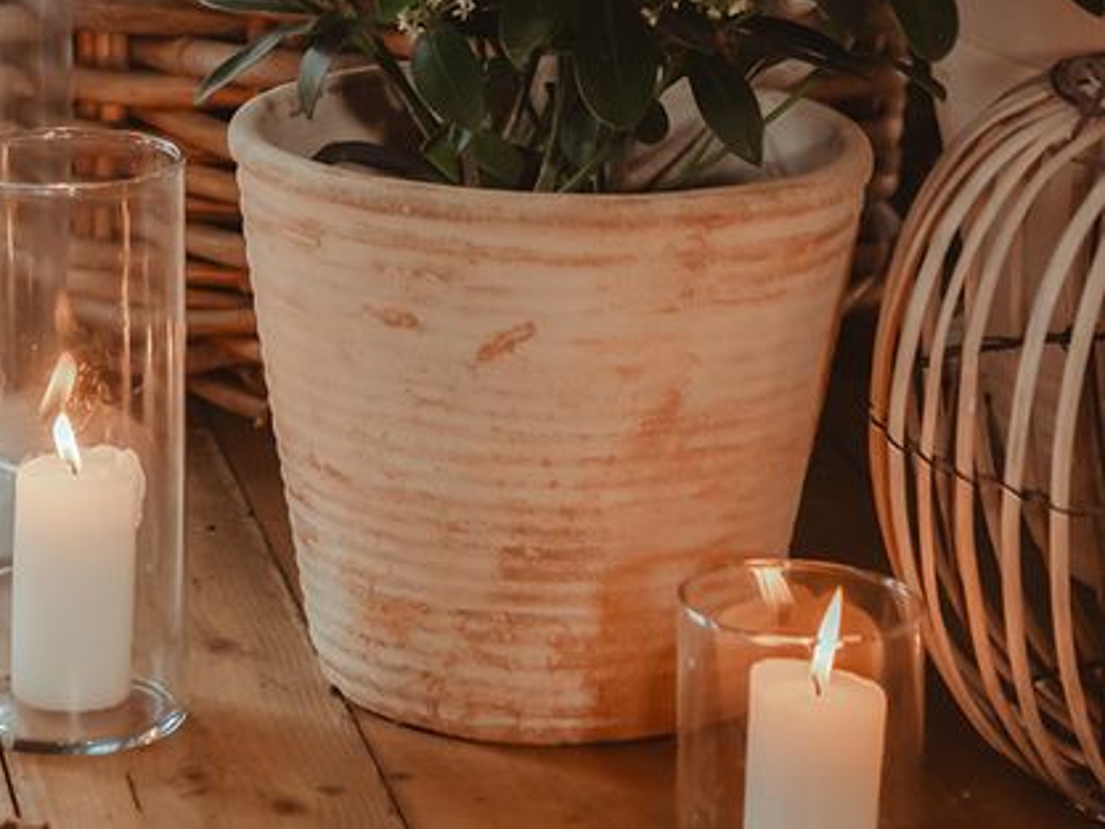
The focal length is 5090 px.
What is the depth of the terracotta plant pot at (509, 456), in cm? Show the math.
Opposite edges: (338, 90), (342, 697)
True span ≈ 25.0 cm
Apparent span = √((342 − 338)² + (697 − 90)²) = 607 px
Depth = focal length × true span / apparent span = 5090 × 25.0 / 607 = 209.6 cm
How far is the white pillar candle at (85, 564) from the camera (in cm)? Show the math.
Opposite edges: (64, 415), (44, 712)
True span ≈ 12.4 cm
Apparent span = √((64 − 44)² + (712 − 415)²) = 298 px
Depth = focal length × true span / apparent span = 5090 × 12.4 / 298 = 211.8 cm
